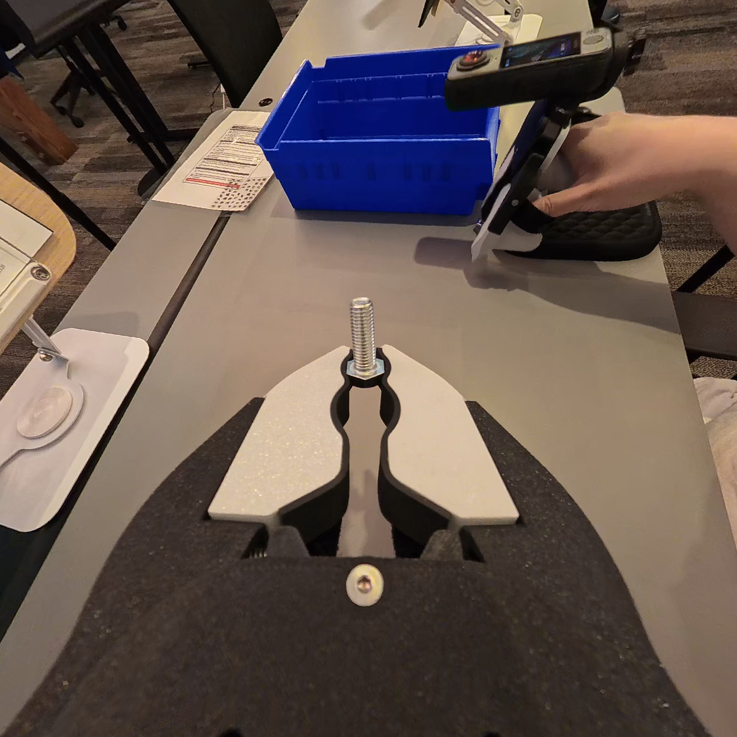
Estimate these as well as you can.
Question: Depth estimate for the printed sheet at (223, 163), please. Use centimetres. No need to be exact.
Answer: 56 centimetres, roughly.

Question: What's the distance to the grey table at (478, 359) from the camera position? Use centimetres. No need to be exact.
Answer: Roughly 33 centimetres from the viewpoint.

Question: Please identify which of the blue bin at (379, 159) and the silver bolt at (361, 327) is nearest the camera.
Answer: The nearer one is the silver bolt.

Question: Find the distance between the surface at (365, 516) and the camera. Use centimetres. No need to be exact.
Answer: 28 centimetres.

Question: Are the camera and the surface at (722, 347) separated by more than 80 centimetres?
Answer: no

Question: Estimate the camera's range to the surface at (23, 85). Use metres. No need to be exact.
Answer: Maybe 2.87 metres.

